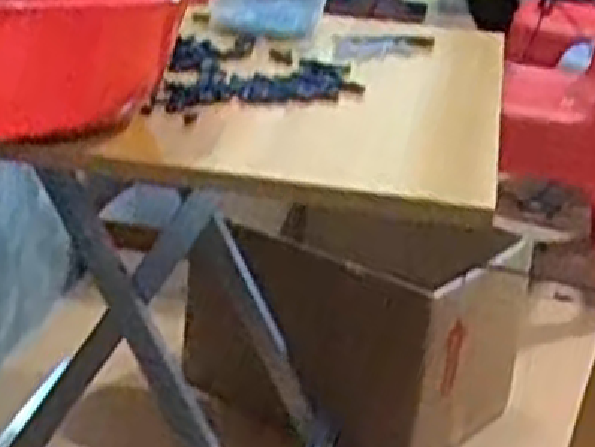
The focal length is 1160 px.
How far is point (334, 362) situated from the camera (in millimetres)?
1303

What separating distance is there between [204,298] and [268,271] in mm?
101

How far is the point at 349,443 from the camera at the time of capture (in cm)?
133.3

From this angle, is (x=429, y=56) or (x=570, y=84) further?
(x=570, y=84)

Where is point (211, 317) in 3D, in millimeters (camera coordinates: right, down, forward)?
(-99, 108, 1335)

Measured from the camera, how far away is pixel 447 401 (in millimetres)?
1362

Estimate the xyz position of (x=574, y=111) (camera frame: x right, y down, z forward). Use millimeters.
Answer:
(466, -189, 1991)

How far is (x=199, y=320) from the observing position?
1369 mm

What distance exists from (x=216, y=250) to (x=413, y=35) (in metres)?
0.314

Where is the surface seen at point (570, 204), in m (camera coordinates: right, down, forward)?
(0.510, -0.037, 2.219)

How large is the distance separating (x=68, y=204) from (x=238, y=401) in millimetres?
473

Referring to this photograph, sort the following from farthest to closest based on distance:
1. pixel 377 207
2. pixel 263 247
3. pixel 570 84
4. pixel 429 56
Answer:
pixel 570 84 → pixel 263 247 → pixel 429 56 → pixel 377 207

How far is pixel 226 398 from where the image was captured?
1414 millimetres

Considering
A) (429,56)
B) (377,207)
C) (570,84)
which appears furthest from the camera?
(570,84)

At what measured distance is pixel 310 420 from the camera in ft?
4.334

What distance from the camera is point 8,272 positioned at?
1.516 m

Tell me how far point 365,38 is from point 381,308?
0.955 feet

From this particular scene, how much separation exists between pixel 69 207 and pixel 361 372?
442mm

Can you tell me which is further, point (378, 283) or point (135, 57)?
point (378, 283)

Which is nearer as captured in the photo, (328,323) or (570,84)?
(328,323)

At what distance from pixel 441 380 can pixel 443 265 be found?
14.7 cm

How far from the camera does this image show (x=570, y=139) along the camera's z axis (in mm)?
2044

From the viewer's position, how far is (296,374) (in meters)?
1.302
